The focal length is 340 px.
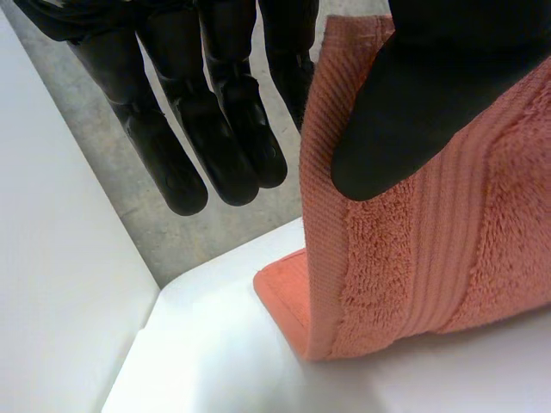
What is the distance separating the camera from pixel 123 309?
424 millimetres

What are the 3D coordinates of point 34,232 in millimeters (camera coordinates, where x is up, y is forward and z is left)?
(-23, 333, 240)

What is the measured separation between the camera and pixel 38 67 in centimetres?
51.1

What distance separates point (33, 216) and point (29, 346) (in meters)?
0.139

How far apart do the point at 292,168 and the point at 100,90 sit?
33.4 centimetres

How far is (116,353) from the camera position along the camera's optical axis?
364 millimetres

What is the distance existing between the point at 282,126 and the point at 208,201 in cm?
18.3

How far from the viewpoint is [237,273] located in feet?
1.531

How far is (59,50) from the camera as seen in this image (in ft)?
1.683

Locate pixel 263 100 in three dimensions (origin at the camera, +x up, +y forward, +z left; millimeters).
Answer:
(185, 572, 23)

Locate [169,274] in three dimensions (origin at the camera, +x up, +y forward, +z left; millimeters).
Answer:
(-114, 594, 189)

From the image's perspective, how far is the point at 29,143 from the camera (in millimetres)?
397

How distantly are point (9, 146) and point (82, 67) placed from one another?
0.228 metres

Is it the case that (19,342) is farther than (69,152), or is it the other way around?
(69,152)

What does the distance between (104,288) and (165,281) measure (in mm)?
188

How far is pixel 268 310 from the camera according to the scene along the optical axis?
1.069 ft

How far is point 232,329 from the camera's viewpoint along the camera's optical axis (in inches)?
12.74

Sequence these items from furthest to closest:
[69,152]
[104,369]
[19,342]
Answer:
[69,152]
[104,369]
[19,342]

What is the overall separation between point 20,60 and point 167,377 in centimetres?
47.9

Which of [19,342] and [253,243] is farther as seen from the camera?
[253,243]

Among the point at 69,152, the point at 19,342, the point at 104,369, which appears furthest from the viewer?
the point at 69,152

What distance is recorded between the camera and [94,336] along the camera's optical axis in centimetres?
34.3

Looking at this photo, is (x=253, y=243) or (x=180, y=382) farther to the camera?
(x=253, y=243)
